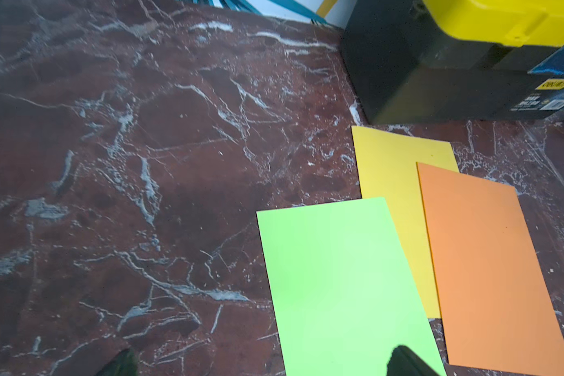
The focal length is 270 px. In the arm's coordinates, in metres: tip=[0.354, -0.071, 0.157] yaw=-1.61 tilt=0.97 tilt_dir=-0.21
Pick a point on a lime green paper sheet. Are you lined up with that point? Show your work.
Lime green paper sheet: pixel (347, 306)
Going straight down, the gripper lands at: (220, 355)
Offset right in the picture ≈ 0.115 m
Offset up in the picture ≈ 0.038 m
Picture right, in the arm's axes = (cos(yaw), sin(yaw)) = (cos(-1.61), sin(-1.61)) = (-0.039, -0.999)
Picture up, in the arm's axes = (-sin(yaw), cos(yaw)) = (0.999, -0.039)
Move = offset right * picture right + offset up * picture up = 0.115 * (-0.039, -0.999) + 0.038 * (0.999, -0.039) = (0.033, -0.116) m
Goal = tip + move = (0.354, -0.071) + (0.033, -0.116) = (0.387, -0.187) m
Distance to move = sqrt(0.033^2 + (-0.116)^2) = 0.121 m
Lined up (within 0.02 m)? 0.121 >= 0.02, so no
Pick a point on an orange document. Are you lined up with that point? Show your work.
Orange document: pixel (502, 332)
Going straight down, the gripper lands at: (220, 355)
Offset right in the picture ≈ 0.284 m
Offset up in the picture ≈ 0.019 m
Picture right, in the arm's axes = (cos(yaw), sin(yaw)) = (cos(-1.61), sin(-1.61)) = (-0.039, -0.999)
Picture up, in the arm's axes = (-sin(yaw), cos(yaw)) = (0.999, -0.039)
Move = offset right * picture right + offset up * picture up = 0.284 * (-0.039, -0.999) + 0.019 * (0.999, -0.039) = (0.008, -0.284) m
Goal = tip + move = (0.354, -0.071) + (0.008, -0.284) = (0.362, -0.355) m
Distance to move = sqrt(0.008^2 + (-0.284)^2) = 0.284 m
Lined up (within 0.02 m)? 0.284 >= 0.02, so no
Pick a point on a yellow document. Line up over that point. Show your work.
Yellow document: pixel (388, 155)
Going straight down, the gripper lands at: (220, 355)
Offset right in the picture ≈ 0.190 m
Offset up in the picture ≈ 0.206 m
Picture right, in the arm's axes = (cos(yaw), sin(yaw)) = (cos(-1.61), sin(-1.61)) = (-0.039, -0.999)
Picture up, in the arm's axes = (-sin(yaw), cos(yaw)) = (0.999, -0.039)
Move = offset right * picture right + offset up * picture up = 0.190 * (-0.039, -0.999) + 0.206 * (0.999, -0.039) = (0.198, -0.198) m
Goal = tip + move = (0.354, -0.071) + (0.198, -0.198) = (0.552, -0.269) m
Distance to move = sqrt(0.198^2 + (-0.198)^2) = 0.280 m
Lined up before moving (within 0.02 m)? 0.280 >= 0.02, so no
